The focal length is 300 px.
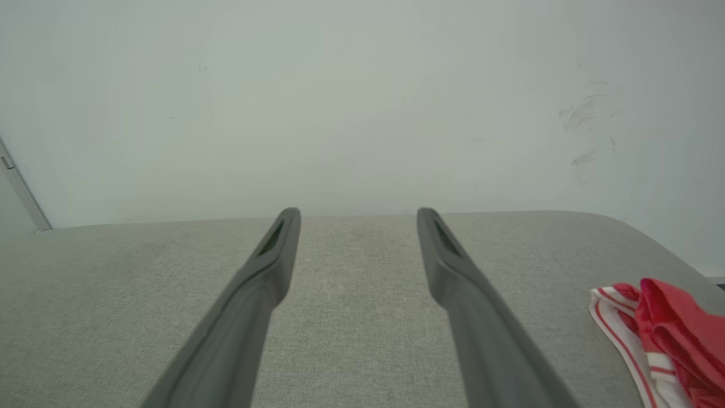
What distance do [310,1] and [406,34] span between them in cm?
18.2

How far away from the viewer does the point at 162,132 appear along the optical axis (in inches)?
25.80

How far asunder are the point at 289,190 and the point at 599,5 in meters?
0.669

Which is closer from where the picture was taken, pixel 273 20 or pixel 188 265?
pixel 188 265

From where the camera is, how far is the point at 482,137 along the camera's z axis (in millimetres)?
585

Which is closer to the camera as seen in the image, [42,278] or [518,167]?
[42,278]

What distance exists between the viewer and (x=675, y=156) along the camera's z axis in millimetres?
555

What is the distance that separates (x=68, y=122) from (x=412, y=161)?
82.9 centimetres

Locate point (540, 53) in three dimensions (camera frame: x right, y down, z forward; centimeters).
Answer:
(31.1, -26.3, 51.1)

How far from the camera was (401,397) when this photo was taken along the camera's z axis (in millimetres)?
211

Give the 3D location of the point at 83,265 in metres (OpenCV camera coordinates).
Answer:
(-0.394, 0.087, 0.393)

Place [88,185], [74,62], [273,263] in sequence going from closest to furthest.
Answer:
[273,263], [74,62], [88,185]

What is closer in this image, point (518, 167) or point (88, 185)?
point (518, 167)

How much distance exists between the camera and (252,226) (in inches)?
18.78

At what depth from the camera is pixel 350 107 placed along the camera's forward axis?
0.586m

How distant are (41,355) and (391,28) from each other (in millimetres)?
638

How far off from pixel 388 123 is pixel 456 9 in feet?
0.730

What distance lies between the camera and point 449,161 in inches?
24.14

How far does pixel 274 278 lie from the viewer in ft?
0.274

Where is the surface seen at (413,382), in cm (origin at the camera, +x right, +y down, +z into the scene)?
(3.8, 13.3, 21.9)

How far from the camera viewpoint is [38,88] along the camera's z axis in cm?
64.0

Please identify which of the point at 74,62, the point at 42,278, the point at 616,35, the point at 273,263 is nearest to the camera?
the point at 273,263

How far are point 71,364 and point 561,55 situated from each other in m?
0.776
